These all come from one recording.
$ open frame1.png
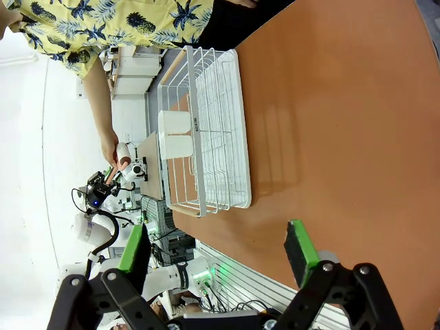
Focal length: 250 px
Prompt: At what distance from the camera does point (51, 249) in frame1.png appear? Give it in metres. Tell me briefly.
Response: Somewhere near 3.32 m.

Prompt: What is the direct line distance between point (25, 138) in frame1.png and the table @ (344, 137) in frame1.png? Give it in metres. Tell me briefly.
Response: Just about 4.48 m.

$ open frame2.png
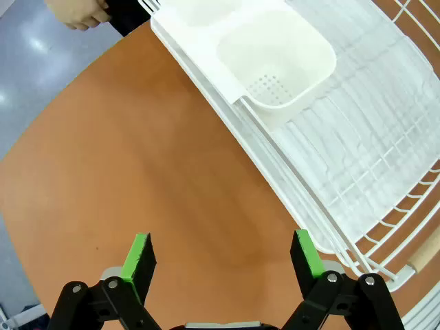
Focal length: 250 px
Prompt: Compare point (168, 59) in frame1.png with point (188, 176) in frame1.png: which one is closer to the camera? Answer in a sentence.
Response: Point (188, 176) in frame1.png is the nearer one.

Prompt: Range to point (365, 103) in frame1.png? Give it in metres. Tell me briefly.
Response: 0.32 m, roughly.

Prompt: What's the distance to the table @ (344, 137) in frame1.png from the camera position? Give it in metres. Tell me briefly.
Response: Maybe 0.37 m.

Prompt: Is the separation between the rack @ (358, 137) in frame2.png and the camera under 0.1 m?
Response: Nope.

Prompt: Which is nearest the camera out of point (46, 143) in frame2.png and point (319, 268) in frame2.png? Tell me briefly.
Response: Closer: point (319, 268) in frame2.png

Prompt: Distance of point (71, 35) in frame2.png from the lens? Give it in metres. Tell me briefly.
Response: Around 1.35 m.

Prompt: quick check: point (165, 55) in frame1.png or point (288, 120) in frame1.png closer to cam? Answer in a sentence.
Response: The closer one is point (288, 120) in frame1.png.

